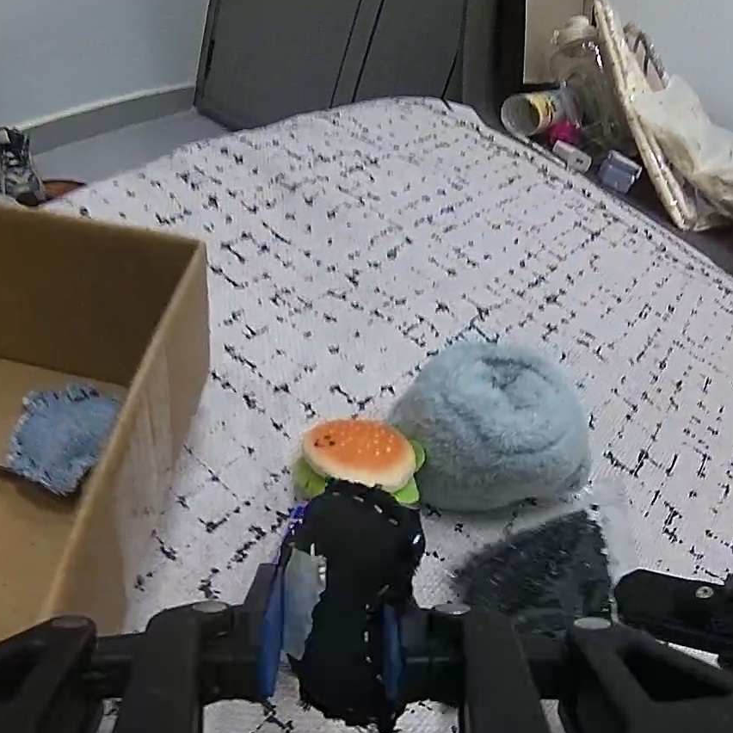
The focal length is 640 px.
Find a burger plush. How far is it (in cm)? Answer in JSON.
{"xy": [370, 453], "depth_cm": 27.3}
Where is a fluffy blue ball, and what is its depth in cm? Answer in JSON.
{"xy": [499, 422], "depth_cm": 26.7}
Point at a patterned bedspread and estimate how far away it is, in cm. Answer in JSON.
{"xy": [370, 236], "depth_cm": 44.6}
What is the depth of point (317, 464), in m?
0.271
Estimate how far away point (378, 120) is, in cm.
60.5
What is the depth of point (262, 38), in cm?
135.2
